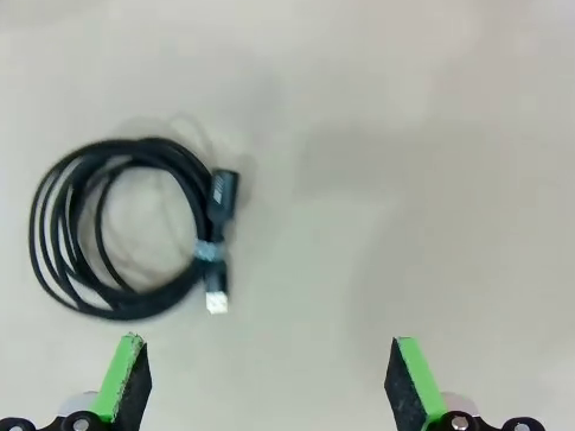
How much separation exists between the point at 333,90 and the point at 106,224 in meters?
0.181

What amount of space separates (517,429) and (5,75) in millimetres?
379

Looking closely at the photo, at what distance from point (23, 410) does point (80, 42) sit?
335 mm

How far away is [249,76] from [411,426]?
0.725 ft

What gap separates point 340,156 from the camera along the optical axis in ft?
0.864

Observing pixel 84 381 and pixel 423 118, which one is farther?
pixel 84 381

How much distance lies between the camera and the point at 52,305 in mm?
301

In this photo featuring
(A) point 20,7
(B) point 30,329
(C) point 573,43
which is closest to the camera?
(C) point 573,43

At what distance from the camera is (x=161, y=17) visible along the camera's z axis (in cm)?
26.1

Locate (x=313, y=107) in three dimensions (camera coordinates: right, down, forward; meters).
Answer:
(0.017, -0.067, 0.261)

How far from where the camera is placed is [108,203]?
28.3 cm

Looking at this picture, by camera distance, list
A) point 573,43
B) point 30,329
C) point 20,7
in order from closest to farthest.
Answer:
point 573,43
point 20,7
point 30,329

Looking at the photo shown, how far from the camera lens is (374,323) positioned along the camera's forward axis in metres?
0.277

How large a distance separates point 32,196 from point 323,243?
0.222m

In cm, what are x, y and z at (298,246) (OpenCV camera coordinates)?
(0.7, 2.0, 27.4)

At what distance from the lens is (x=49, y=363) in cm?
31.0

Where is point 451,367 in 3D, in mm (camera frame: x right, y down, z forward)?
(118, 106, 276)

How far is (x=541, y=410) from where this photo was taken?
0.274 metres

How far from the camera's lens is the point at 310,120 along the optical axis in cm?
26.2

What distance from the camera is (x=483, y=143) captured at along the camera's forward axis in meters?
0.253

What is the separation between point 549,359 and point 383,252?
161mm
